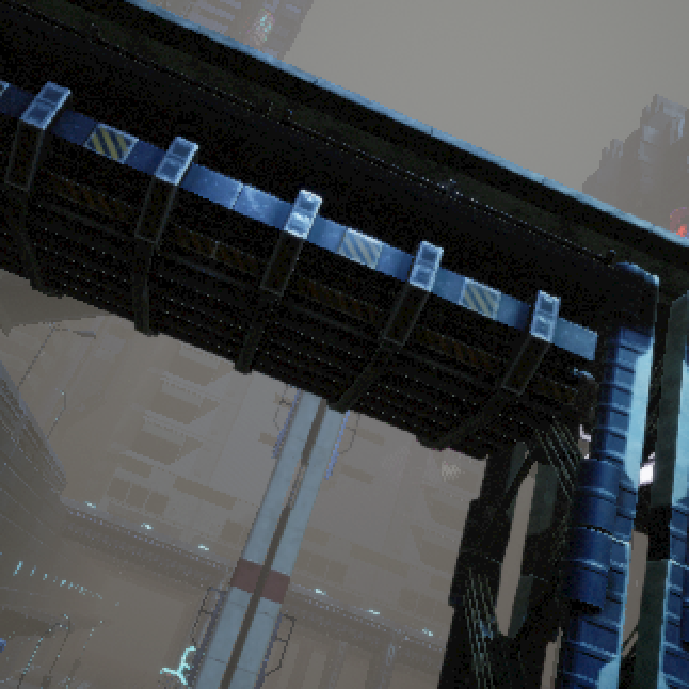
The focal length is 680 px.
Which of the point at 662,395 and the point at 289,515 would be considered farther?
the point at 289,515

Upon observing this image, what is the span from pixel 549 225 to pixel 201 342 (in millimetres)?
4378

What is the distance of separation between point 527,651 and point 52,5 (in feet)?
29.6

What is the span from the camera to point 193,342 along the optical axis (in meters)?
8.54

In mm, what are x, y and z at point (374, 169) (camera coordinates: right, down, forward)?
(310, -1827, 6937)

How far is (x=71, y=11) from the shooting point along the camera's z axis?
6824mm

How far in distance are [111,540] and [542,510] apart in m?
48.3

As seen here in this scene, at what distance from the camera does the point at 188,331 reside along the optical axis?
817 centimetres

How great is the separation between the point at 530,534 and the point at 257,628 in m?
20.6

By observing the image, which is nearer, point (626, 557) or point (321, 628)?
point (626, 557)

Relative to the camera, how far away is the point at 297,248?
21.7 feet

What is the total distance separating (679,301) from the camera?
25.6ft

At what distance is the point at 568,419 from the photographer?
7.83 m

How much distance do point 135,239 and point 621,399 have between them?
5.14 meters

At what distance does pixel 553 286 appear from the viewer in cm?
723

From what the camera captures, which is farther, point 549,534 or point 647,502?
point 549,534

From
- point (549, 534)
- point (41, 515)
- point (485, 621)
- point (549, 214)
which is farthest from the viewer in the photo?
point (41, 515)

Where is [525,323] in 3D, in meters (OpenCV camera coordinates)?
(1.87, -0.25, 7.03)

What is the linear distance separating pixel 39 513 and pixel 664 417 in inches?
1676

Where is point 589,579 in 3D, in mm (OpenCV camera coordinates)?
(2150, 2029, 6141)

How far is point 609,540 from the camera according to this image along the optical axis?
6.33 meters

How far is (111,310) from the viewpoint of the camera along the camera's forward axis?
27.7ft

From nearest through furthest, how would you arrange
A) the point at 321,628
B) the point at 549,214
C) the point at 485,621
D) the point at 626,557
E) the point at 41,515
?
the point at 626,557 < the point at 549,214 < the point at 485,621 < the point at 41,515 < the point at 321,628
